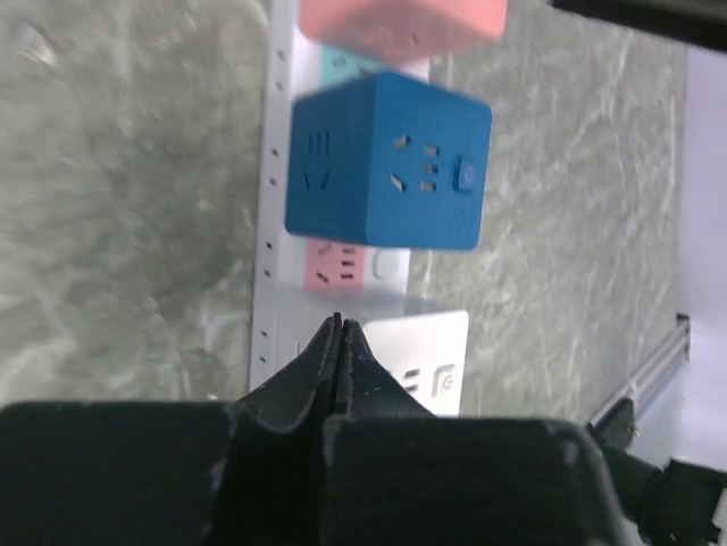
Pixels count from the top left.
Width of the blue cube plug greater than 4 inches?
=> no
